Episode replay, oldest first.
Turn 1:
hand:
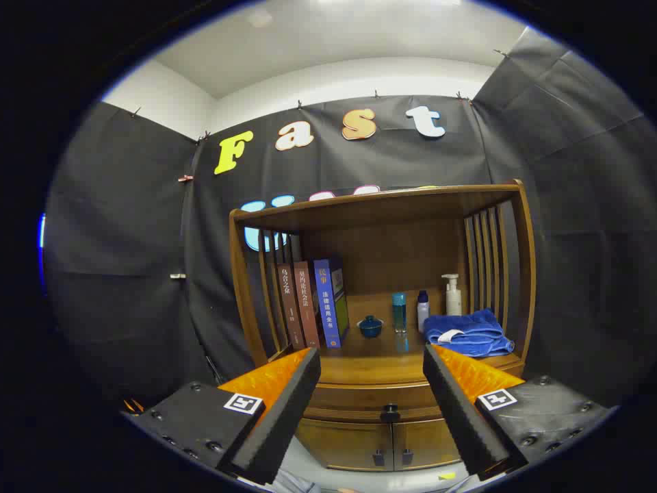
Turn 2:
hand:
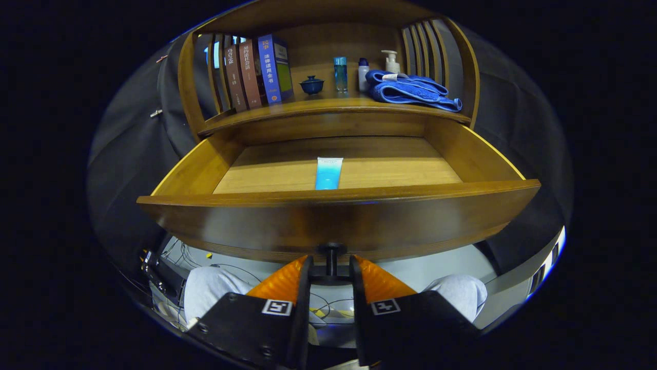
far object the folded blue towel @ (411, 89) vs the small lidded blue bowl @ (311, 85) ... small lidded blue bowl
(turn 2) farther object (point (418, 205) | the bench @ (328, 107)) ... bench @ (328, 107)
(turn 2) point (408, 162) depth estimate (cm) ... 29.5
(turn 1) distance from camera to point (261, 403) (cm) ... 6.4
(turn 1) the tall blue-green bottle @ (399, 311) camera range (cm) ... 56.7
